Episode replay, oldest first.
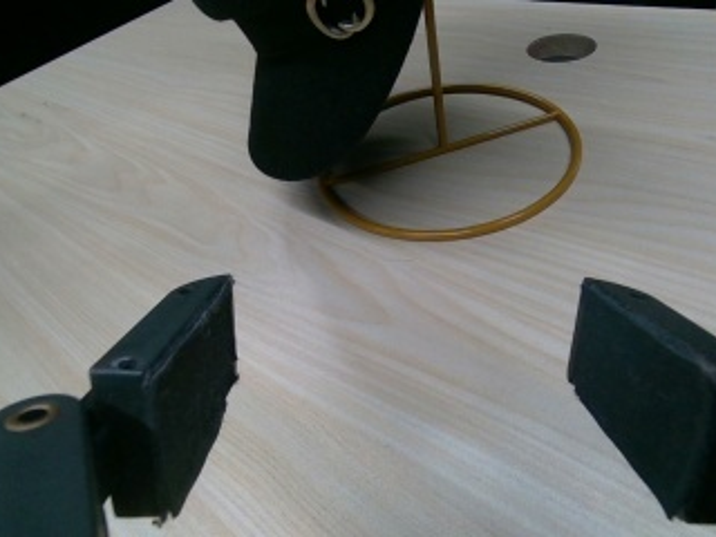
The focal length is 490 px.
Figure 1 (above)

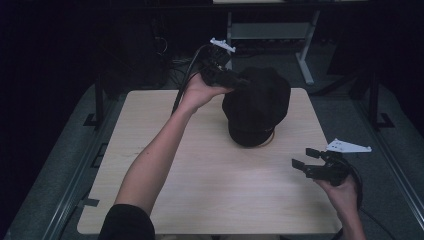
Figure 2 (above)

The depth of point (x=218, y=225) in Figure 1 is 29.7 centimetres.
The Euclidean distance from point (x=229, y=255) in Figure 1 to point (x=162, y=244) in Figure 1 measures 5.0 centimetres.
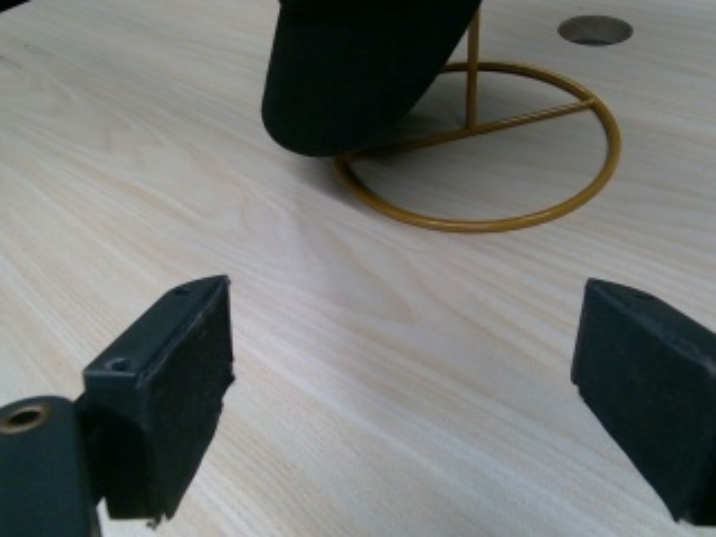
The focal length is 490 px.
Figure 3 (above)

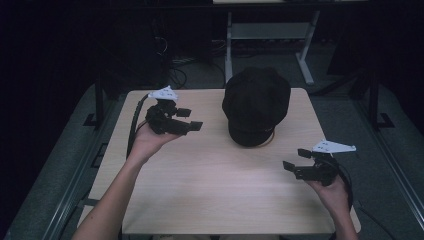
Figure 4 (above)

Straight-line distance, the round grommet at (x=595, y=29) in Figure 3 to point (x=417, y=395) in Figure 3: 31.1 centimetres.
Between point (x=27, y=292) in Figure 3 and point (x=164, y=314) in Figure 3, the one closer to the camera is point (x=164, y=314) in Figure 3.
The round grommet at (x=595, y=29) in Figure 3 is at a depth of 34.7 centimetres.
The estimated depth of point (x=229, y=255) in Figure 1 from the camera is 27.5 centimetres.
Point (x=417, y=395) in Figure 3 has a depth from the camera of 18.2 centimetres.
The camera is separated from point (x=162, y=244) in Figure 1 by 29.3 centimetres.
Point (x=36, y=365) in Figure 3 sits 21.0 centimetres from the camera.
